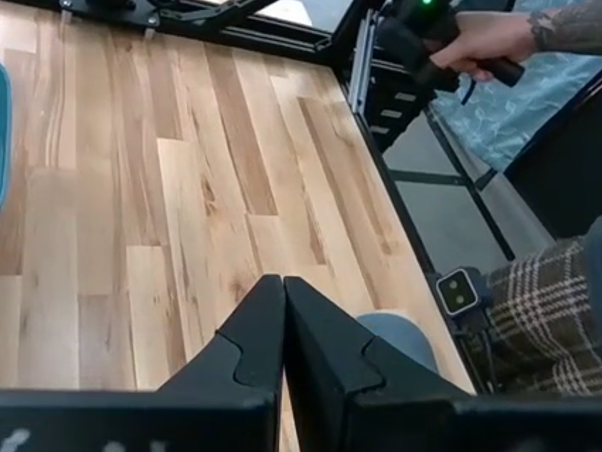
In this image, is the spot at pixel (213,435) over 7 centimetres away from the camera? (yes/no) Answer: no
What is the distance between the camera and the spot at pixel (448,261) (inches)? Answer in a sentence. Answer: From where the picture was taken, the spot at pixel (448,261) is about 83.4 inches away.
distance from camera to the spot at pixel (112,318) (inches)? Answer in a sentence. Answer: The spot at pixel (112,318) appears at a camera distance of 14.9 inches.
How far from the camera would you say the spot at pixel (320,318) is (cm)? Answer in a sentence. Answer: The camera is separated from the spot at pixel (320,318) by 8.3 centimetres.
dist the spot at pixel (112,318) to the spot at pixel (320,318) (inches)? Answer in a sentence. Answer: The straight-line distance between the spot at pixel (112,318) and the spot at pixel (320,318) is 13.6 inches.
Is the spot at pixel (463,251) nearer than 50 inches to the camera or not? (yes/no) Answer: no
